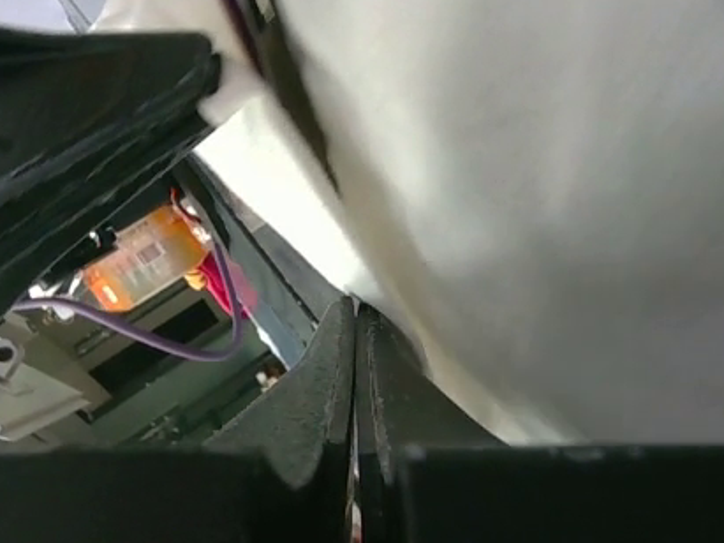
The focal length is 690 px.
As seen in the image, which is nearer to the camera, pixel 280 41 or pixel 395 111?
pixel 395 111

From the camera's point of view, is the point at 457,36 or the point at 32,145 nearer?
the point at 457,36

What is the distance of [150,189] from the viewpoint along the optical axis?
19.74 inches

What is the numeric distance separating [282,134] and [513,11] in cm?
7.3

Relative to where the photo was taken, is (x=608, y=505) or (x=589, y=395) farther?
(x=589, y=395)

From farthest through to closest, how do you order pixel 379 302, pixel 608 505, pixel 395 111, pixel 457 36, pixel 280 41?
pixel 379 302
pixel 280 41
pixel 395 111
pixel 457 36
pixel 608 505

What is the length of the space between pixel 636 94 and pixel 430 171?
4.2 cm

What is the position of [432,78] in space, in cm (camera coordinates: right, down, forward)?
(0.8, -2.2, 7.5)

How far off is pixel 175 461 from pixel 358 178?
8.7 centimetres

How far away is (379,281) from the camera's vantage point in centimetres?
13.2

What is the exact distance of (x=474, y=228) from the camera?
0.295 feet

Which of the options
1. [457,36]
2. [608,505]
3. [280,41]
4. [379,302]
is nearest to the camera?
[608,505]

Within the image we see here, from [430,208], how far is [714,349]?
46 millimetres

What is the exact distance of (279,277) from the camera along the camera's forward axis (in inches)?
15.24

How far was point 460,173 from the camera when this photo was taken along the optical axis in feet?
0.28

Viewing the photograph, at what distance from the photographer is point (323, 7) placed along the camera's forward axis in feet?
0.29

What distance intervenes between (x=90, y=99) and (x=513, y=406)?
8.6 cm

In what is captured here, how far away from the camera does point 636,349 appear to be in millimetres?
73

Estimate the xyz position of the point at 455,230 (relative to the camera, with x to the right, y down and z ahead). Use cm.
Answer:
(1.3, -0.6, 9.5)

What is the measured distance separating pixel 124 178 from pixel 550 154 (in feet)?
0.24

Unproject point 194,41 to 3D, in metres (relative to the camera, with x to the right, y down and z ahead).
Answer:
(-0.028, -0.038, 0.112)

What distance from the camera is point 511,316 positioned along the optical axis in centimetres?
9.7

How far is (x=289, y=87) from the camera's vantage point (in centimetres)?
12.0
